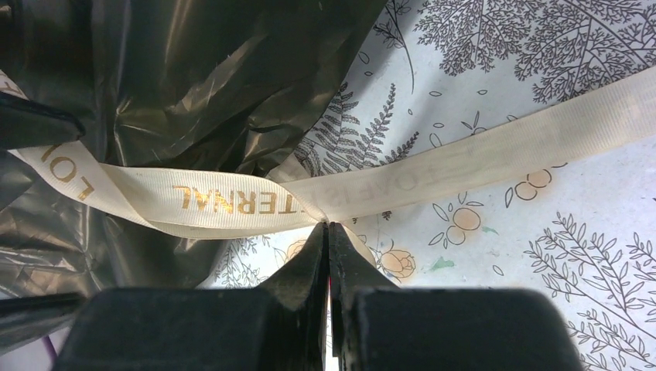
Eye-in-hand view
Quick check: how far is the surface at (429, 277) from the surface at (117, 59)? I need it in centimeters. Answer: 17.3cm
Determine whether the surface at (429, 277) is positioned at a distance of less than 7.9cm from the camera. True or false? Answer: false
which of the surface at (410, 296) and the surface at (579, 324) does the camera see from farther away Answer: the surface at (579, 324)
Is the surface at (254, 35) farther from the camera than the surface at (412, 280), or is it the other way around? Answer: the surface at (412, 280)
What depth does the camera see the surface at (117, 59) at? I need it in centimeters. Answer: 12.9cm
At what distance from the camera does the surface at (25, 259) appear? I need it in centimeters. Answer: 21.9cm
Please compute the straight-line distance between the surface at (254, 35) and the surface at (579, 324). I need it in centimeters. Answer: 18.1cm
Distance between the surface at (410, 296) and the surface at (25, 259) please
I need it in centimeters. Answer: 28.3cm
